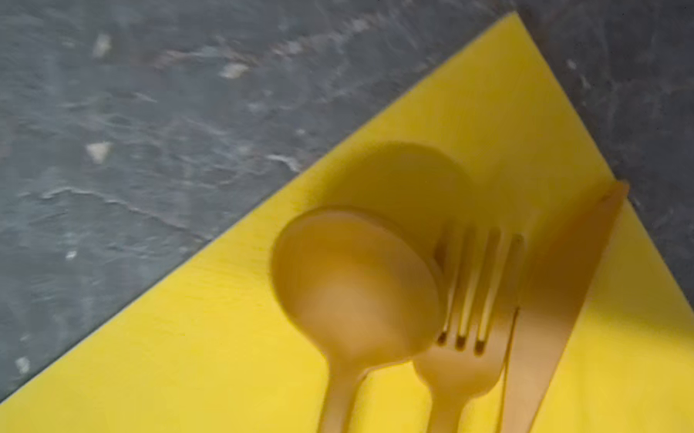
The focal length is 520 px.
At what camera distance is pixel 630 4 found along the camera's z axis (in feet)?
0.32

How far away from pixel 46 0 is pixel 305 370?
0.344ft

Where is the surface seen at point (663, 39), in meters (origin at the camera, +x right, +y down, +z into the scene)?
(0.066, -0.035, 0.096)

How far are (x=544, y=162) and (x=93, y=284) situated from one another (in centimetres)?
12.3

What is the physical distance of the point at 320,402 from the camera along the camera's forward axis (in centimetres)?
14.5

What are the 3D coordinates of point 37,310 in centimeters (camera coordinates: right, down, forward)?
(-8.2, 2.4, 16.7)

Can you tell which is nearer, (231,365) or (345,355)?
(345,355)

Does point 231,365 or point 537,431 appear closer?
point 537,431

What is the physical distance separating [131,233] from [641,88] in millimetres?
131

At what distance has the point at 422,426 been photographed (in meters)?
0.14

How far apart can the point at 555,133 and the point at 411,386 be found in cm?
7.0

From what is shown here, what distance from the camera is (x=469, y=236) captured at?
0.12 metres

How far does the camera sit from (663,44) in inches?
3.77

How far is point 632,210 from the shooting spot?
0.11m

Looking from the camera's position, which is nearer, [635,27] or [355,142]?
[635,27]

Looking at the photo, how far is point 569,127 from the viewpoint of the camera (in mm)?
106

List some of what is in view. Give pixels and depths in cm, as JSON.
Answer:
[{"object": "knife", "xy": [552, 305], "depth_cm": 11.5}, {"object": "spoon", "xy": [357, 290], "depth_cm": 11.7}, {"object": "fork", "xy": [468, 340], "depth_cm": 12.2}]

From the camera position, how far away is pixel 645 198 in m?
0.10
